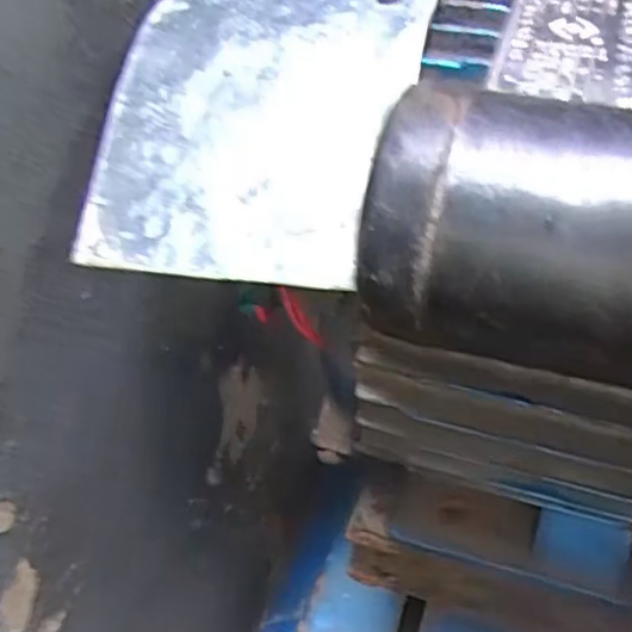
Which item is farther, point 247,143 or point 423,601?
point 423,601

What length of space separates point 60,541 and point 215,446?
143 millimetres

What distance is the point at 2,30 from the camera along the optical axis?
0.20 metres

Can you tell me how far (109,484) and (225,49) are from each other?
0.601 ft

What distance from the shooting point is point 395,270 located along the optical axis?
13.8 centimetres

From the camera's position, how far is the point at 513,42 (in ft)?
0.65

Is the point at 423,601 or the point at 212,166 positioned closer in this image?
the point at 212,166

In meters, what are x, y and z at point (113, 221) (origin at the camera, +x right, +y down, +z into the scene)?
(-0.057, -0.027, 0.208)

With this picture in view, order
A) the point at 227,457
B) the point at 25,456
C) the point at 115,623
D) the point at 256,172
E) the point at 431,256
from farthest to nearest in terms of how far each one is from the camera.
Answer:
the point at 227,457 → the point at 115,623 → the point at 25,456 → the point at 256,172 → the point at 431,256

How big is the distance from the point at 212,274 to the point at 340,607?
0.18m

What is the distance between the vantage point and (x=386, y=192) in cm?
13.5

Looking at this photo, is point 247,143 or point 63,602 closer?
point 247,143

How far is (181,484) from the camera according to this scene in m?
0.38

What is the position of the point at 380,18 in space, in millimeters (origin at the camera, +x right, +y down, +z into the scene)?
(19, -85, 207)

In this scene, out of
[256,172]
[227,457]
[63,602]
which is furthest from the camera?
[227,457]

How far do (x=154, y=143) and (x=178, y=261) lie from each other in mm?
38

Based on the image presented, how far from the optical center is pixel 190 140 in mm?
207

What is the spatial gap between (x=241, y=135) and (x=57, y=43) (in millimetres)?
64

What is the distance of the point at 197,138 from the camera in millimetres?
207

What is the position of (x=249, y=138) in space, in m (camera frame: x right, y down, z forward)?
(-0.018, -0.049, 0.201)

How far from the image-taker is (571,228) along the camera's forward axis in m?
0.14

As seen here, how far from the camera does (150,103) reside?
0.707 feet

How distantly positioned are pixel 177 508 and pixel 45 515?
0.420 ft
